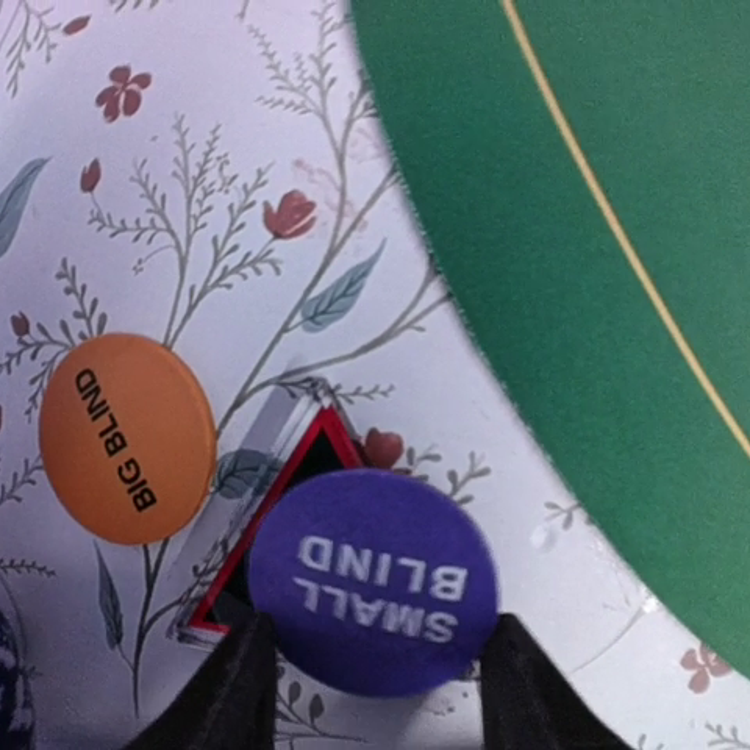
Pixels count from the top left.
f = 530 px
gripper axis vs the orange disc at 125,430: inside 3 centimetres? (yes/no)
No

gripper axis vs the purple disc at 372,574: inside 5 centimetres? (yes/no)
Yes

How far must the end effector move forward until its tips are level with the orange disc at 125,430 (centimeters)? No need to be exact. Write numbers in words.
Three centimetres

